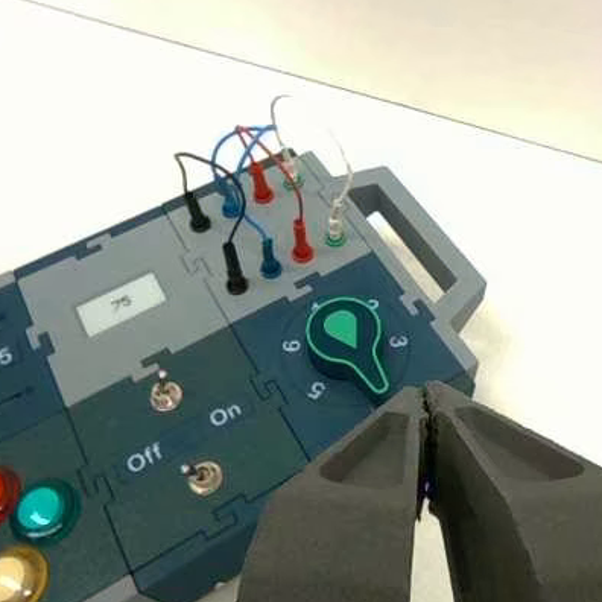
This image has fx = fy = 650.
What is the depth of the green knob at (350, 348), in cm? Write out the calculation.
Actual span ≈ 4.1 cm
Edges: (309, 354), (385, 344)
Apparent span = √((385 - 309)² + (354 - 344)²) = 77 px
Depth = focal length × actual span / apparent span = 650 × 4.1 / 77 = 34.6 cm
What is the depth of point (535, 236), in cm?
51.3
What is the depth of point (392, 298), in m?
0.39
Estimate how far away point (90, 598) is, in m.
0.30
